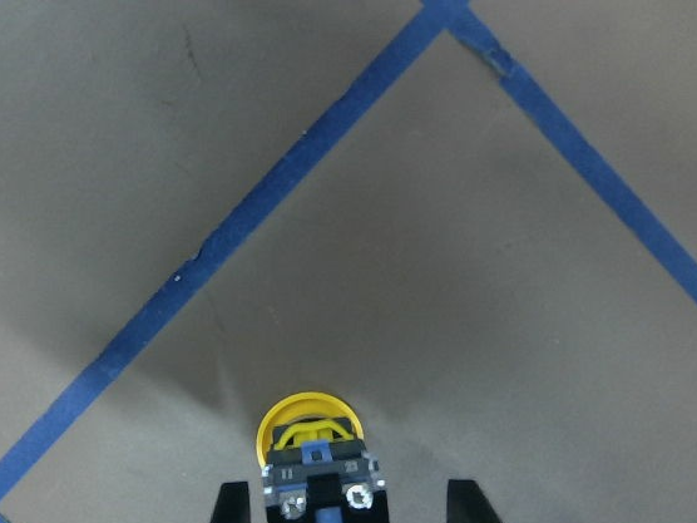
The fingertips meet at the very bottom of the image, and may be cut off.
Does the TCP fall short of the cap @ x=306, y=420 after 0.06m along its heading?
No.
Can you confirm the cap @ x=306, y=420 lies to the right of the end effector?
No.
